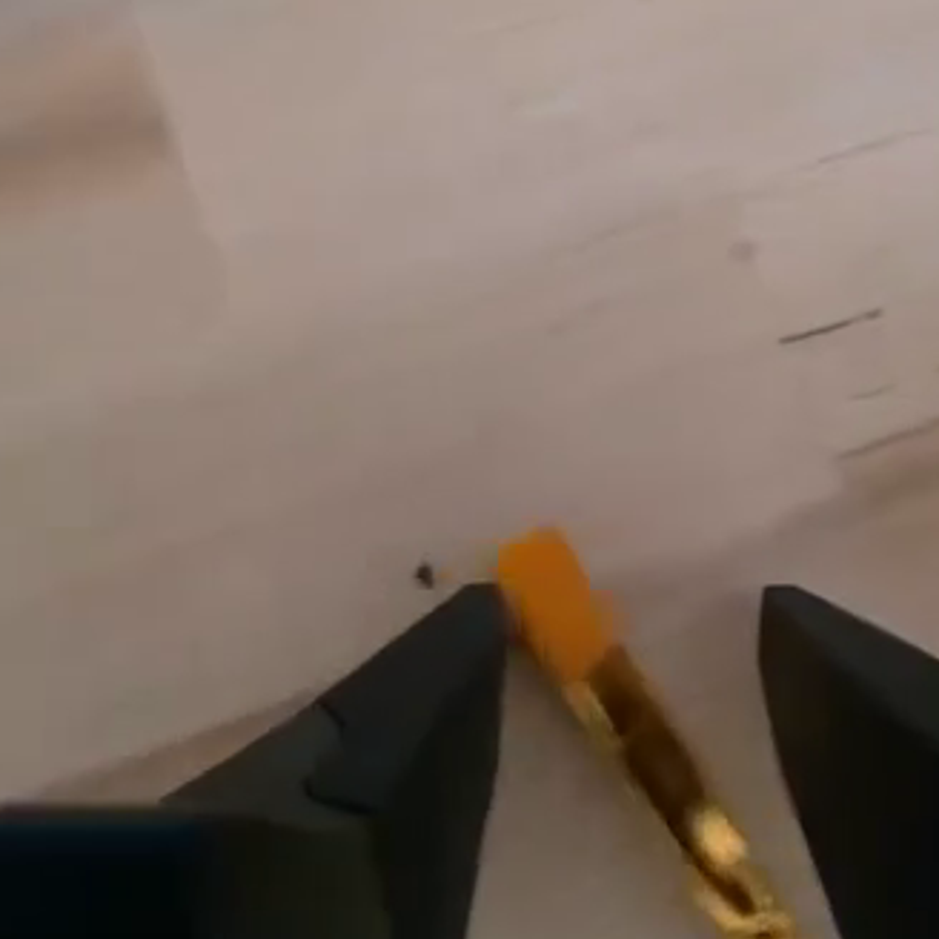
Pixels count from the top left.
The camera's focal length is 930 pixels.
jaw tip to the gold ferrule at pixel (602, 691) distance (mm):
8
